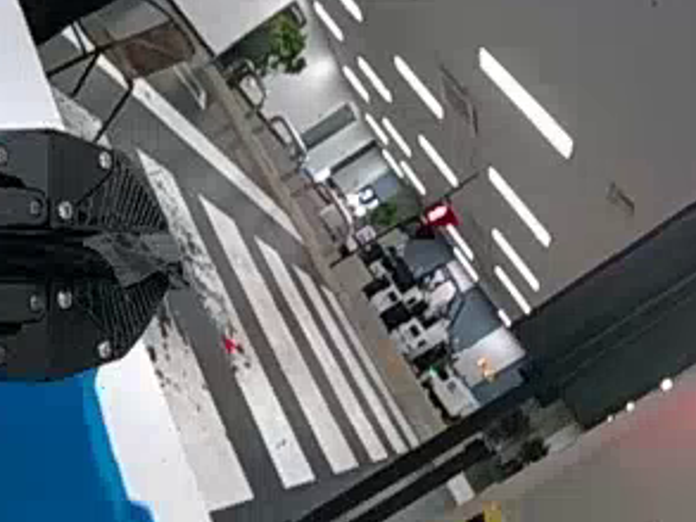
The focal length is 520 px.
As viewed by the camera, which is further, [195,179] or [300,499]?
[195,179]

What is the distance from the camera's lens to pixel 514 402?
4.446ft

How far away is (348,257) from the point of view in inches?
278.13

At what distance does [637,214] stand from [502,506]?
286.0 centimetres

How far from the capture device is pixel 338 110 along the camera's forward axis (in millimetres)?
6678

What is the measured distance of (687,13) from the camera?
241.3 centimetres

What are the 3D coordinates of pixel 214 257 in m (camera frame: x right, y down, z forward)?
(-0.875, -0.025, 3.348)

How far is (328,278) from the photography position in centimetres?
692.6

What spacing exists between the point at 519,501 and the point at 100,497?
6.587 ft

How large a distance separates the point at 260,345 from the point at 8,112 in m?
2.70

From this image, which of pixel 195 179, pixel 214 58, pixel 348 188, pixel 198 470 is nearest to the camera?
pixel 198 470

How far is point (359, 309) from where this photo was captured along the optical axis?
7205mm

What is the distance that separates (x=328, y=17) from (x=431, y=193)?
8.709 ft

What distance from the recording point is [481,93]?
519.0 cm

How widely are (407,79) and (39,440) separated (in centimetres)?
664.6

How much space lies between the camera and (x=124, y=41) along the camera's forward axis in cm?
234.3

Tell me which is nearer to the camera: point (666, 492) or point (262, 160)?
point (666, 492)

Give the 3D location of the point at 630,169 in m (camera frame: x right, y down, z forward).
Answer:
(1.977, -0.645, 3.665)

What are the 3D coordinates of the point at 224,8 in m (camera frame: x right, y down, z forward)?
(-1.442, -2.946, 5.863)

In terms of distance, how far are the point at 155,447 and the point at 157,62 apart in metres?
2.48

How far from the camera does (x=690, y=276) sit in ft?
4.45

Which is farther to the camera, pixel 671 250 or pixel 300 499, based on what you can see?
pixel 300 499

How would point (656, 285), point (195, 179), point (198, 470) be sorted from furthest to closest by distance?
point (195, 179), point (198, 470), point (656, 285)
